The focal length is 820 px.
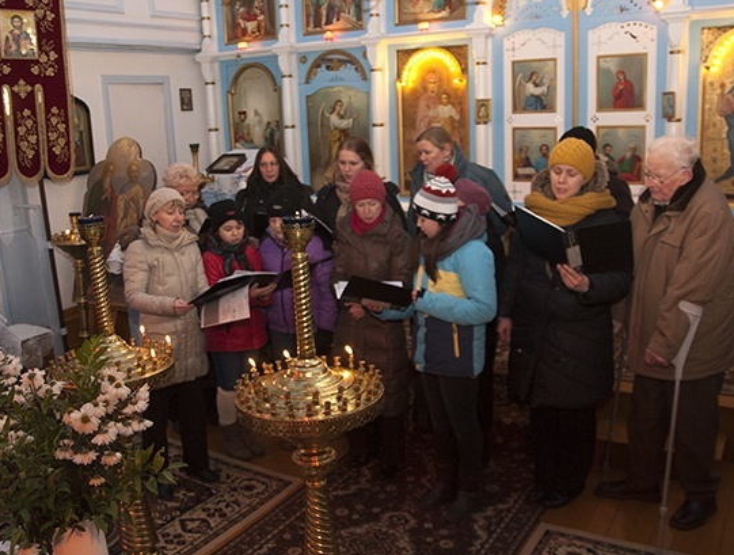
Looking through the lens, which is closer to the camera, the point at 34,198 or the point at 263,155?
the point at 263,155

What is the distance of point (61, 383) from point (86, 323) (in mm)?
4896

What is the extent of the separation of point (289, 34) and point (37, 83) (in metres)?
3.09

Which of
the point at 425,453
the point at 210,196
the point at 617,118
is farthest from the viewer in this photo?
the point at 210,196

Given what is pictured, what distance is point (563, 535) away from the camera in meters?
4.28

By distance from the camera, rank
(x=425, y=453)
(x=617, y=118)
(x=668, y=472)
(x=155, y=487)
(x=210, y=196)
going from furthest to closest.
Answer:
(x=210, y=196), (x=617, y=118), (x=425, y=453), (x=668, y=472), (x=155, y=487)

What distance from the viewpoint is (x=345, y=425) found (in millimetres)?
2386

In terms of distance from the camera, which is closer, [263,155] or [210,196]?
[263,155]

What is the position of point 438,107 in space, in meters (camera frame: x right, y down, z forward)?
(0.75, -1.76, 8.55)

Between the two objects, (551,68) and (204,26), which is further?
(204,26)

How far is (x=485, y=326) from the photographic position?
4.32m

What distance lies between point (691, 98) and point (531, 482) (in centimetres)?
401

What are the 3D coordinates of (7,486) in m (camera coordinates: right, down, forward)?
(-0.91, 0.53, 2.06)

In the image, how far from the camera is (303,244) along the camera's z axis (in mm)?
2463

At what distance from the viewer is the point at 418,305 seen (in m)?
4.18

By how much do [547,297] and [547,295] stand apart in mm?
14

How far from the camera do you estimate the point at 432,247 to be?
416cm

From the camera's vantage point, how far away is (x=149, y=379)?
2.81 metres

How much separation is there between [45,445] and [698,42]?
21.6ft

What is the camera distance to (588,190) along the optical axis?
4.18 metres

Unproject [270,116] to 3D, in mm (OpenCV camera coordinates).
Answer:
(-1168, -1957, 9967)

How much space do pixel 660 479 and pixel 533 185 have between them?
1.80 metres

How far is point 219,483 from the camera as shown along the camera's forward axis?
5088mm
